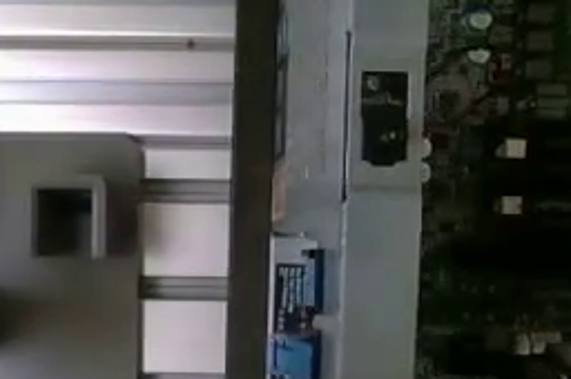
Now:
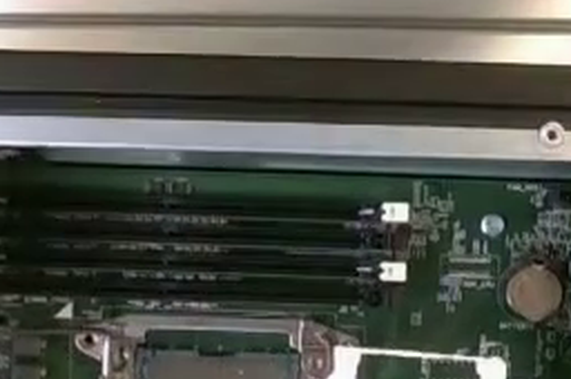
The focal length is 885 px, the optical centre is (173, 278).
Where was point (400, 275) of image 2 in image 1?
out of view
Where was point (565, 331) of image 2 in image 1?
out of view
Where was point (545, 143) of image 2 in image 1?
out of view
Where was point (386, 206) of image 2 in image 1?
out of view
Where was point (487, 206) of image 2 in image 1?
out of view
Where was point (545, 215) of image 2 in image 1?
out of view
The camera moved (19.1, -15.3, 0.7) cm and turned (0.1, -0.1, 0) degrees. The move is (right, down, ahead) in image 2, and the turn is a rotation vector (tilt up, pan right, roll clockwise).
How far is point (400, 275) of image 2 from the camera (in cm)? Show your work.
Same point in image 1: out of view, so can't triangulate
Depth ≈ 30.5 cm
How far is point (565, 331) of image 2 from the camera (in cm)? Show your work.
Same point in image 1: out of view, so can't triangulate
Depth ≈ 32.3 cm
